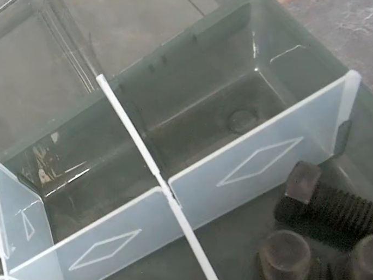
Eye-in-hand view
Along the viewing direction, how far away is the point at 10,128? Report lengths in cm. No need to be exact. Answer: ~25 centimeters
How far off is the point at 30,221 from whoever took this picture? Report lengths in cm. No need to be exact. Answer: ~18 centimeters
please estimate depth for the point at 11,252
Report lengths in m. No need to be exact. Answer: ~0.14 meters
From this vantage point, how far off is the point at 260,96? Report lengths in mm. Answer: ~213 millimeters
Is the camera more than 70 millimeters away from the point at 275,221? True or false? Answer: true
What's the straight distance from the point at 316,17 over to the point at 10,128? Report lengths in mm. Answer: ~199 millimeters
